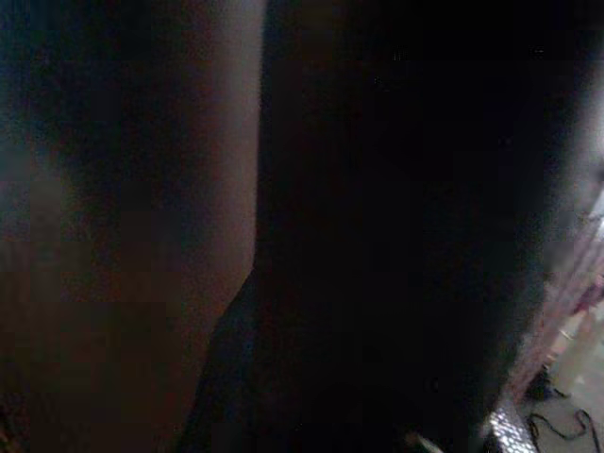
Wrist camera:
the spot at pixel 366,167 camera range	55 millimetres
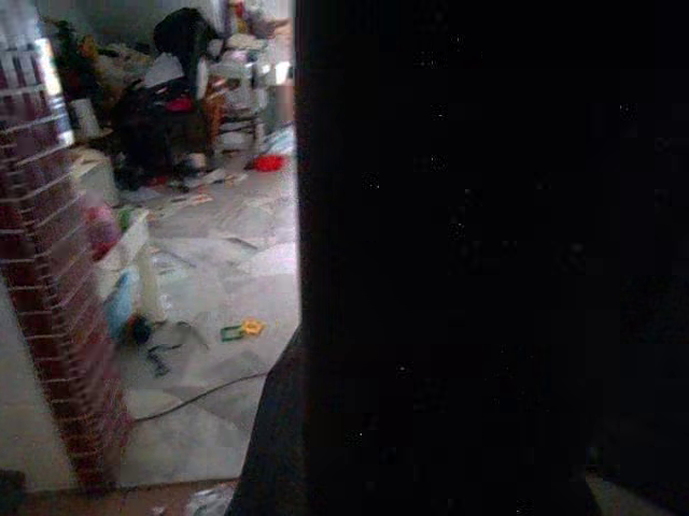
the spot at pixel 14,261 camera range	676 millimetres
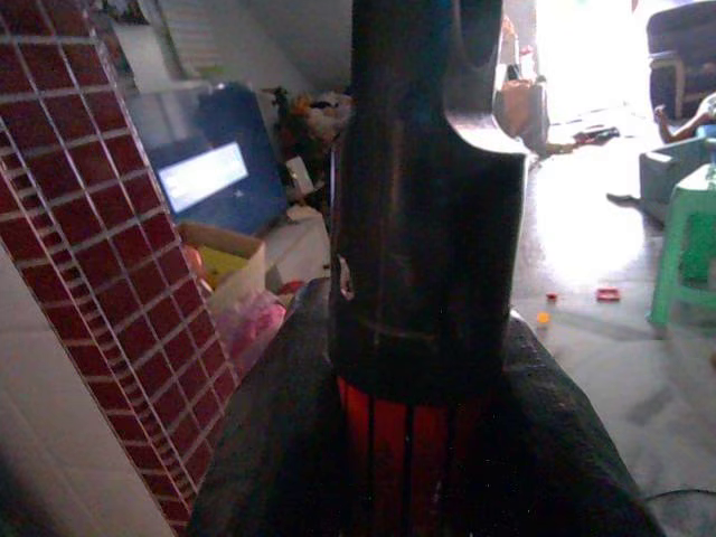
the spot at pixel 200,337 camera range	625 millimetres
